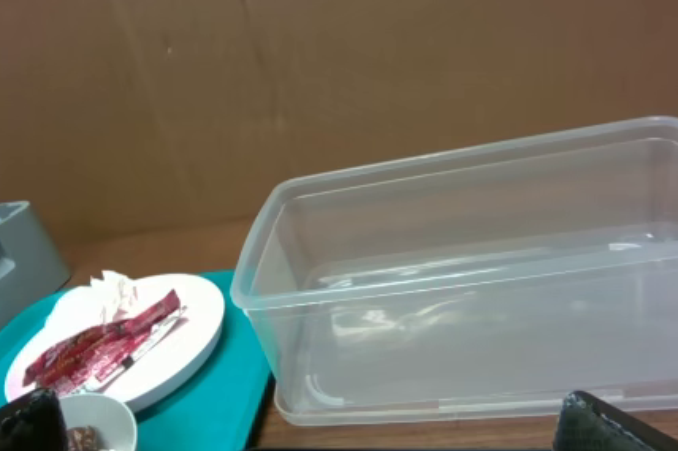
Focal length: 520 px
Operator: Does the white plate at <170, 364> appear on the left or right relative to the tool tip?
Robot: Left
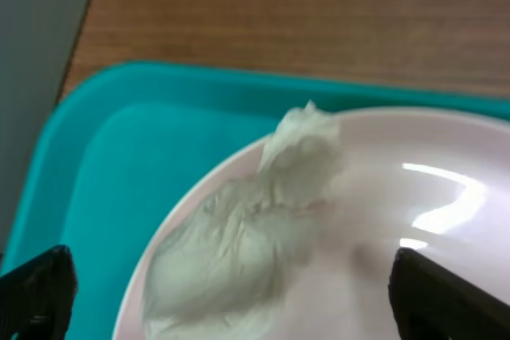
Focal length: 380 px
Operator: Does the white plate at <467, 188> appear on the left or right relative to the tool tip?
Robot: Right
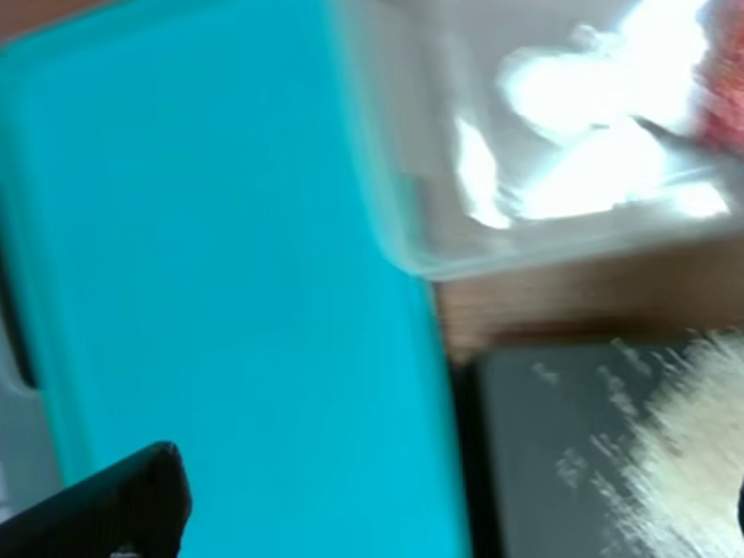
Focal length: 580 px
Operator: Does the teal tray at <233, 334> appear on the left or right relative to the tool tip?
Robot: Left
